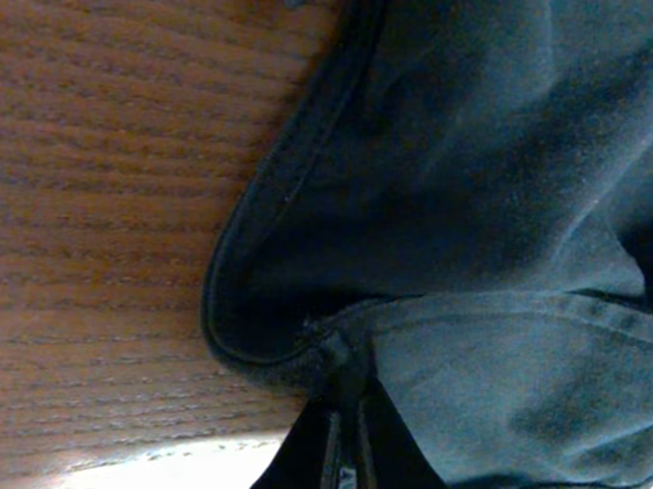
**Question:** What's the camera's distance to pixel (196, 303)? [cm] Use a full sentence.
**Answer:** The camera is separated from pixel (196, 303) by 7.6cm.

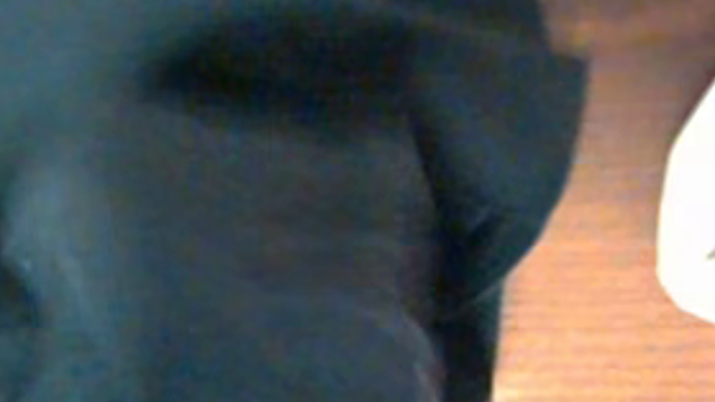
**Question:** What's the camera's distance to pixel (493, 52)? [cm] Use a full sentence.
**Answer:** The camera is separated from pixel (493, 52) by 25.7cm.

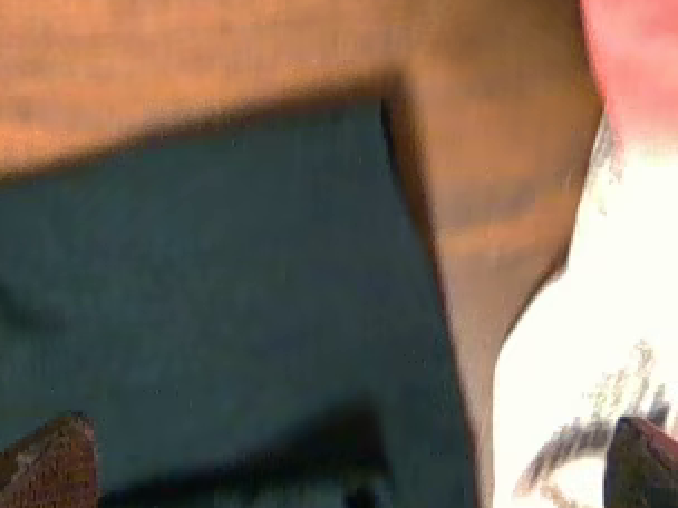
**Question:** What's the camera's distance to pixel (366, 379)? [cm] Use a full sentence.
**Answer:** The camera is separated from pixel (366, 379) by 22.2cm.

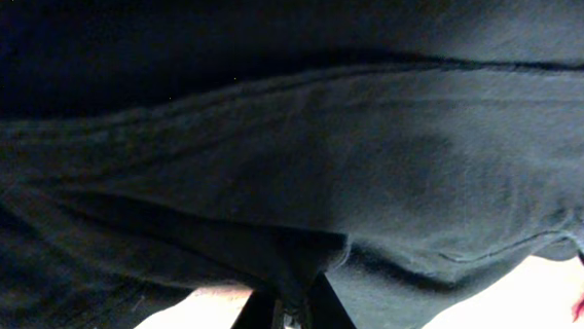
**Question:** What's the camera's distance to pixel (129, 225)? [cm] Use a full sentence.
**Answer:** The camera is separated from pixel (129, 225) by 7.5cm.

